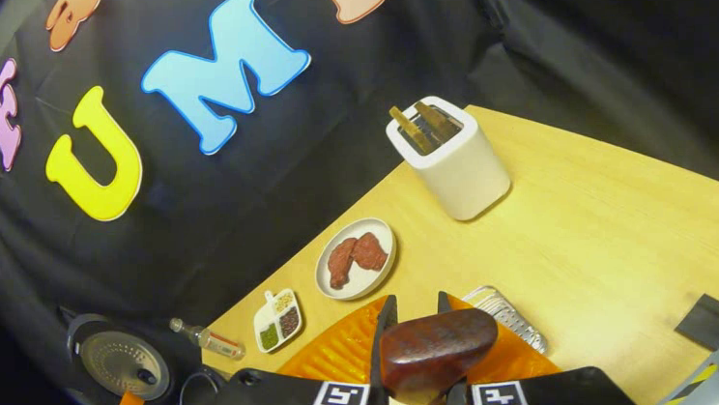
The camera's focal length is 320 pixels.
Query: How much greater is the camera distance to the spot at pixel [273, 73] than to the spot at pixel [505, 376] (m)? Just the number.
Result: 0.585
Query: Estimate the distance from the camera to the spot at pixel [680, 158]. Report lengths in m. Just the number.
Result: 0.465
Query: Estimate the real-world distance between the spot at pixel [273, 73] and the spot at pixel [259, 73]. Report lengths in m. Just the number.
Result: 0.034
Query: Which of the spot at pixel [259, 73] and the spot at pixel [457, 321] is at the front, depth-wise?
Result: spot at pixel [457, 321]
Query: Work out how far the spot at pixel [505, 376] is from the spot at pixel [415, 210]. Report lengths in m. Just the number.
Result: 0.532
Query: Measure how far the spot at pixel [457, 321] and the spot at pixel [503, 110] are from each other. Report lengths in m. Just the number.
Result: 0.912
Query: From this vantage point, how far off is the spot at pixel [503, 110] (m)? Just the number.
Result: 0.824
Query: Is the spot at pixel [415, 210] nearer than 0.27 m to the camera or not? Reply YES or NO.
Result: NO.
